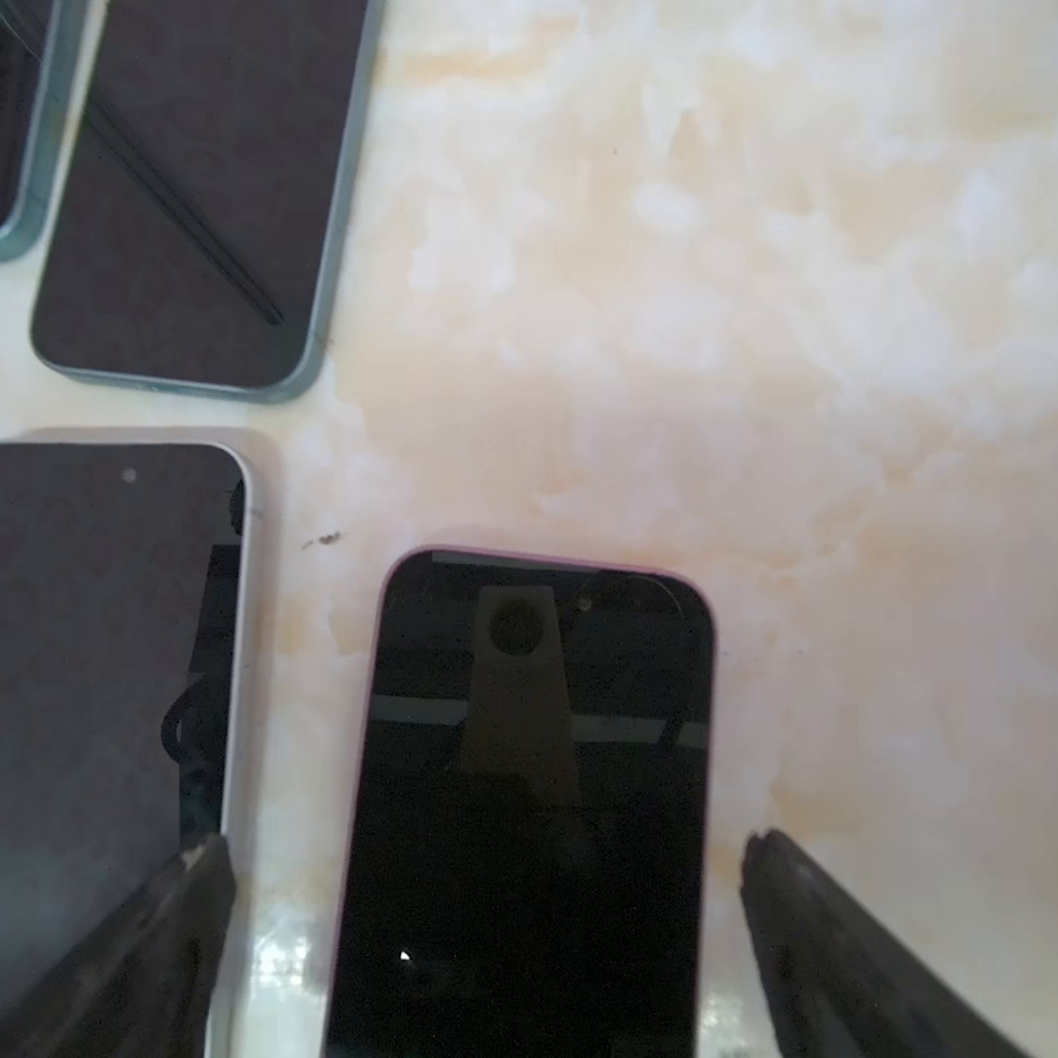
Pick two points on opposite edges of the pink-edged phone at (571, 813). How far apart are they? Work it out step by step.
Real size ≈ 7.0 cm
Edge pixels: (356, 801), (704, 821)
Apparent size = √((704 − 356)² + (821 − 801)²) = 349 px
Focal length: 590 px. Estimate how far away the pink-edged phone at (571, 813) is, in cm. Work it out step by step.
Depth = focal length × real size ÷ apparent size = 590 × 7.0 ÷ 349 = 11.8 cm
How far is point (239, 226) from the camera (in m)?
0.144
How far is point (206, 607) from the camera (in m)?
0.128
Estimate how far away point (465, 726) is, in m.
0.123
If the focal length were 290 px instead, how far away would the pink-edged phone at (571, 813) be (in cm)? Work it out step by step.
Depth = focal length × real size ÷ apparent size = 290 × 7.0 ÷ 349 = 5.8 cm
